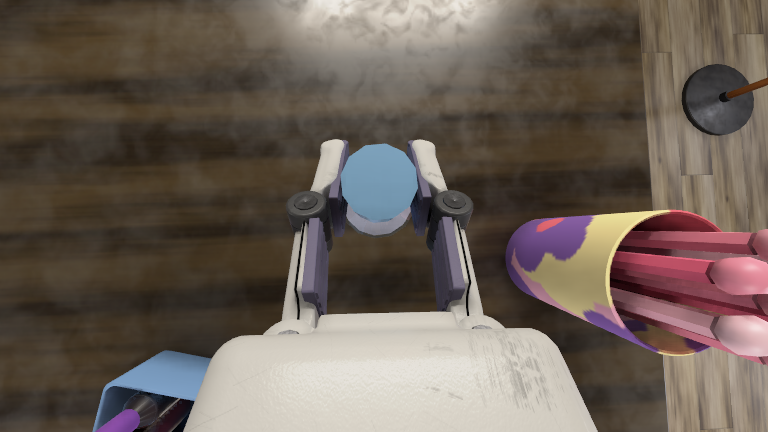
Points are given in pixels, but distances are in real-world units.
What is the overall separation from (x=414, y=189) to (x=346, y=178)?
0.03 meters

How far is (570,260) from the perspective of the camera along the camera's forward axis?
23.0 centimetres

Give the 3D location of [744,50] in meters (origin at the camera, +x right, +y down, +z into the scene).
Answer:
(2.252, -1.034, 1.706)

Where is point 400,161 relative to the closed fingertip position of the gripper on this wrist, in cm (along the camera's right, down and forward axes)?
(0.9, -0.2, -2.6)

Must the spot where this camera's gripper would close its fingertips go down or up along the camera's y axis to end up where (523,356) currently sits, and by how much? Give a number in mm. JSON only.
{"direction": "down", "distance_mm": 46}

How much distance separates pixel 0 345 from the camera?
1.033 feet

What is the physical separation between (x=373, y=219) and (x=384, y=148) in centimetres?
2.9

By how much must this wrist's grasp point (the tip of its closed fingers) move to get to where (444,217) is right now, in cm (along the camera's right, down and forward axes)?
(2.5, 2.0, -3.6)

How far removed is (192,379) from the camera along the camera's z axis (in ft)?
0.91

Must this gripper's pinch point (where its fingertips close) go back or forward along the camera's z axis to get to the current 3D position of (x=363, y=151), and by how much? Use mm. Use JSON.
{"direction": "back", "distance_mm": 26}

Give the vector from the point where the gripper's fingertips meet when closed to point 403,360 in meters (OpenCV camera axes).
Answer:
(0.006, 0.047, -0.083)

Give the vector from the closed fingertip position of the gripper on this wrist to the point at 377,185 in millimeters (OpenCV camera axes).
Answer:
(0, 7, -27)

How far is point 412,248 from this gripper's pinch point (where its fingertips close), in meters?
0.22

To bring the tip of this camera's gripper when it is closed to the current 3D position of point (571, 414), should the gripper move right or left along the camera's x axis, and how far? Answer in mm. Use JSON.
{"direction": "right", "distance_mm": 34}

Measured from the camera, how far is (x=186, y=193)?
33.0cm

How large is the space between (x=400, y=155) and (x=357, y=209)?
2.8cm

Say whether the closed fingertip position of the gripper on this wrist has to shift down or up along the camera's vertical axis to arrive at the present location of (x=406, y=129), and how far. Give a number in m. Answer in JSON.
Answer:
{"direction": "up", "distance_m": 0.090}

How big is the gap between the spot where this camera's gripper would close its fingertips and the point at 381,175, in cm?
2.7

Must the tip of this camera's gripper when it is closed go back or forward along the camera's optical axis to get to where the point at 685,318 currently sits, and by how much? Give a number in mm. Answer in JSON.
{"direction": "forward", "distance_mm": 27}

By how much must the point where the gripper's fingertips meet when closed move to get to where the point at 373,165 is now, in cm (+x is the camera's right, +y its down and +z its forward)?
(-0.1, -0.1, -2.7)
